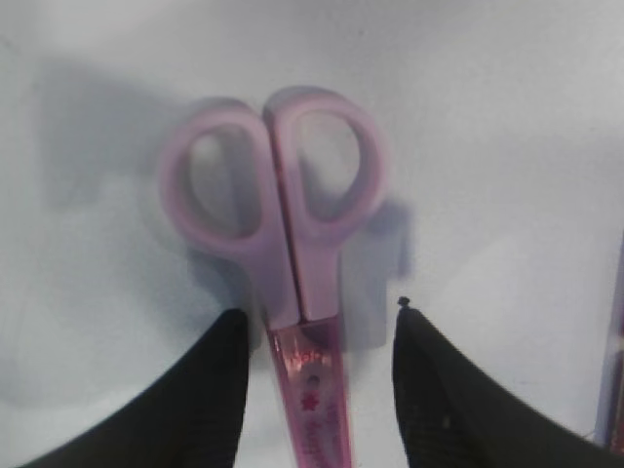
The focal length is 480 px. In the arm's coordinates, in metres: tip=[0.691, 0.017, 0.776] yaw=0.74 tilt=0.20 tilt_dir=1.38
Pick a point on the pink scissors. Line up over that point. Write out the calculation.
Pink scissors: at (289, 258)
Where the gripper would land: (319, 337)
Error right in the picture ≈ -0.007 m
Error up in the picture ≈ 0.022 m
Picture right, in the arm's axes = (cos(yaw), sin(yaw)) = (cos(0.74), sin(0.74)) = (0.738, 0.674)
Picture up, in the arm's axes = (-sin(yaw), cos(yaw)) = (-0.674, 0.738)
Move = error right × picture right + error up × picture up = -0.007 × (0.738, 0.674) + 0.022 × (-0.674, 0.738) = (-0.020, 0.012) m
New position = tip + move = (0.691, 0.017) + (-0.020, 0.012) = (0.671, 0.029) m
Length of the move = √((-0.020)² + 0.012²) = 0.023 m
Lined up to begin with (within 0.02 m)? 0.023 ≥ 0.02, so no
